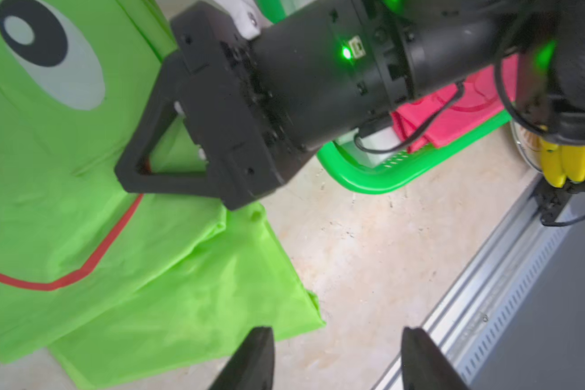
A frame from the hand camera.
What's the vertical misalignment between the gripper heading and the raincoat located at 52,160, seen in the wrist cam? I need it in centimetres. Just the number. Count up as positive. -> 2.2
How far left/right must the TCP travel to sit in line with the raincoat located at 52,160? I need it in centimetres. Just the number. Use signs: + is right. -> -13.7
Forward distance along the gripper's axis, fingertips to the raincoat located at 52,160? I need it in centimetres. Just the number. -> 7.1
